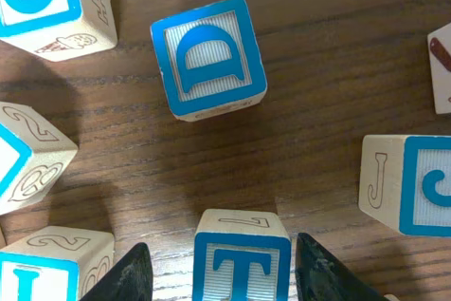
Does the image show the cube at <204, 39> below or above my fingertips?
Above

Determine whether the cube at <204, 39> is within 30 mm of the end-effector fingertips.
No

